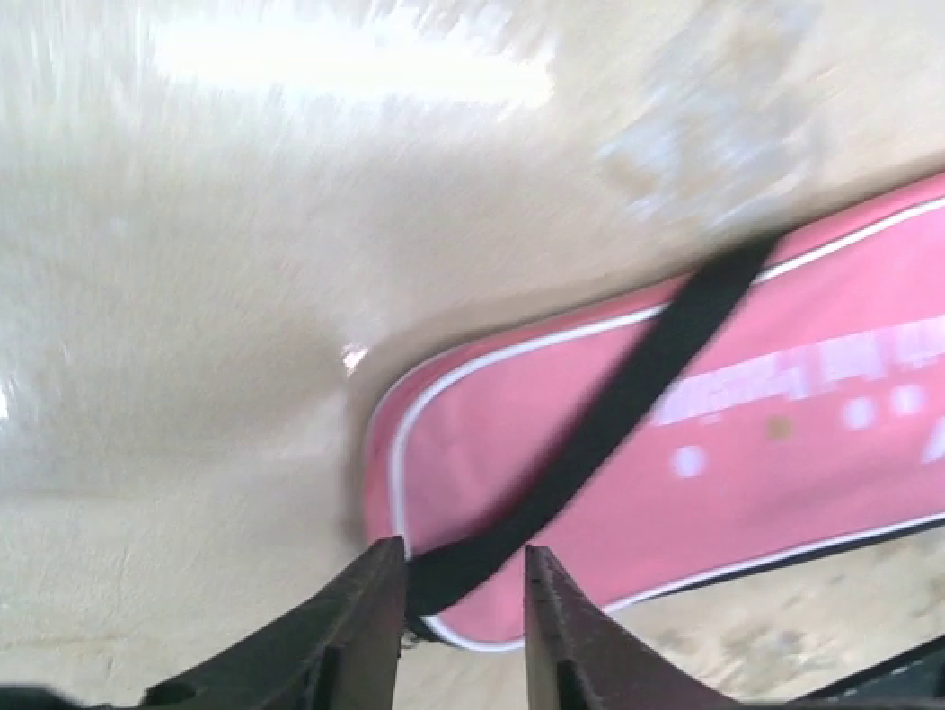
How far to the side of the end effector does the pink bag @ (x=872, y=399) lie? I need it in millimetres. About 146 millimetres right.
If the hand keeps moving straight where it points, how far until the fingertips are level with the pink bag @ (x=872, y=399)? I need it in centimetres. 10.0 centimetres or so.
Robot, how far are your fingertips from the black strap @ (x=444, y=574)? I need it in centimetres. 5.4 centimetres, roughly.
